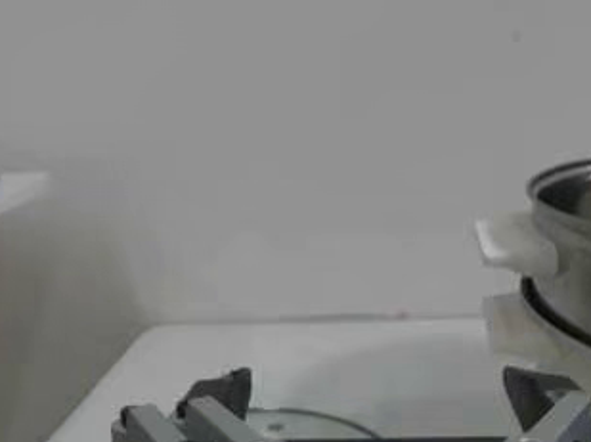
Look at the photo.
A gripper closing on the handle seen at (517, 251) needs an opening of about 1.8 inches.
